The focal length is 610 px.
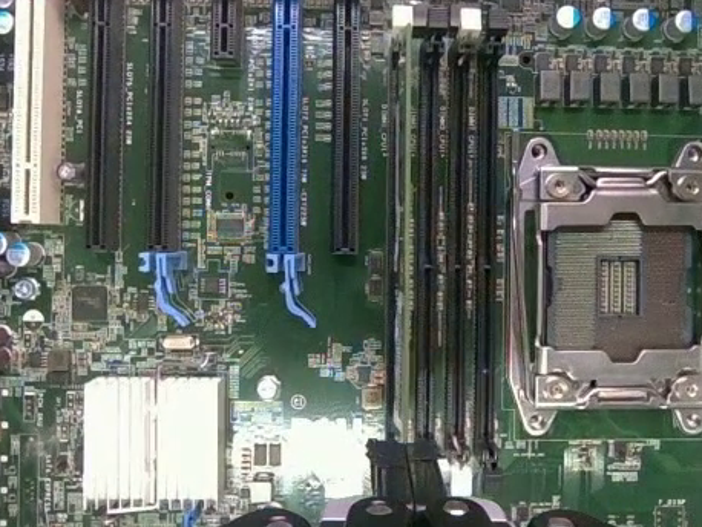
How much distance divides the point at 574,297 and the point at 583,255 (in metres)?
0.015

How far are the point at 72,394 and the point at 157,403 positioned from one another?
3.3 cm

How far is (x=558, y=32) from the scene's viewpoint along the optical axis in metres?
0.206

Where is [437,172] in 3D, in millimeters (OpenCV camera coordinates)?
(30, -32, 208)

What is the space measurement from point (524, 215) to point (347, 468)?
4.24 inches

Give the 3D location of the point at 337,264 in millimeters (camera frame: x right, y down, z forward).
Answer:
(-4, 0, 211)

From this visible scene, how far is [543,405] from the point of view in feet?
0.682

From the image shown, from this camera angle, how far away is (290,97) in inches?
8.02

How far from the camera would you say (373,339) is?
21.2 centimetres

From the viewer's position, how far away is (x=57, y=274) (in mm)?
212

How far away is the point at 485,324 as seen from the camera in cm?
21.0

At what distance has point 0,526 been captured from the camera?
21.5cm

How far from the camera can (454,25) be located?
200 millimetres

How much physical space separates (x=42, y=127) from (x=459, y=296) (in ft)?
0.490

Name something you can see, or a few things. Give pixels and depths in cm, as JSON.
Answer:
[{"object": "green board", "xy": [241, 184], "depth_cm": 21.1}, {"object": "white clips", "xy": [403, 16], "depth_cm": 19.0}, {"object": "silver block", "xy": [150, 437], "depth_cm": 20.5}, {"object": "ram", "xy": [408, 247], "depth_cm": 20.9}, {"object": "socket", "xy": [623, 278], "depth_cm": 20.8}]
